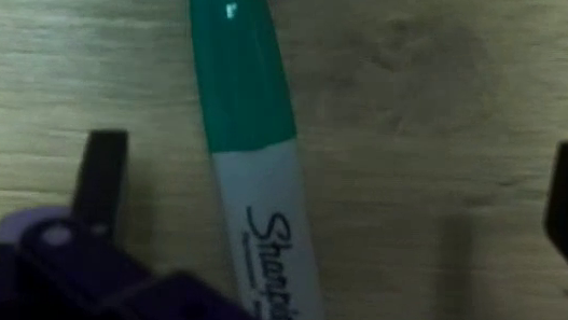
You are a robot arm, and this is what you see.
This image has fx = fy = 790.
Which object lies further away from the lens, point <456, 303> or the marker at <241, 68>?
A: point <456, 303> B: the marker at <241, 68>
A
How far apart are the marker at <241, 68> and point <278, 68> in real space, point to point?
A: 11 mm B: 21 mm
A
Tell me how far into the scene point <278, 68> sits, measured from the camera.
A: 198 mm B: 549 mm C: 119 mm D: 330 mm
A
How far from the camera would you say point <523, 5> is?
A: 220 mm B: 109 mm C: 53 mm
A
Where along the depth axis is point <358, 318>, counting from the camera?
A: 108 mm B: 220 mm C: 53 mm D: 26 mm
B
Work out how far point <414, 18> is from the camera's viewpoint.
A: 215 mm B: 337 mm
A
